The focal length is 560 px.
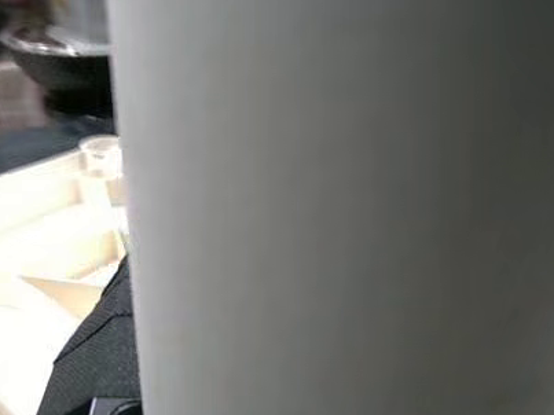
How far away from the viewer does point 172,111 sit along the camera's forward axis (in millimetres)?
48

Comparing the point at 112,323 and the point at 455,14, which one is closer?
the point at 455,14

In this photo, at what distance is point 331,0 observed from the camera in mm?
41

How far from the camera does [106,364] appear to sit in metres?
0.07

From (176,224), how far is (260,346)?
1.4 cm

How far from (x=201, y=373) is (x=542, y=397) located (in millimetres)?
34

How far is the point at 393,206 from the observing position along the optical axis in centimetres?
4.7

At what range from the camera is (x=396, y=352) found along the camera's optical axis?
0.172 feet

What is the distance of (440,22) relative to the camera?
0.04 m

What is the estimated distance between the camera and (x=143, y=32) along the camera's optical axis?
0.154ft

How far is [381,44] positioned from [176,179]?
0.02m

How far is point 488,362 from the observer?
53 mm

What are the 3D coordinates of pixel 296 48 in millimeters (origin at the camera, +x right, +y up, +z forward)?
(1, 12, 43)

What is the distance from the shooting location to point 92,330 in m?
0.08

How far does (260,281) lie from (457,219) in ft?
0.06

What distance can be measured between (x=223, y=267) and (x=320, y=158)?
0.01 metres

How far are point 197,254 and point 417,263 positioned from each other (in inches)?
0.78

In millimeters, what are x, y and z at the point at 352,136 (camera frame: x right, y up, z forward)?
(6, 6, 45)

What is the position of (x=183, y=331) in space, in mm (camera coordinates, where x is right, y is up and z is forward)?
(-10, -13, 57)

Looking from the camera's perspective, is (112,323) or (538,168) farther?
(112,323)

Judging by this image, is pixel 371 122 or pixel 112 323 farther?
pixel 112 323
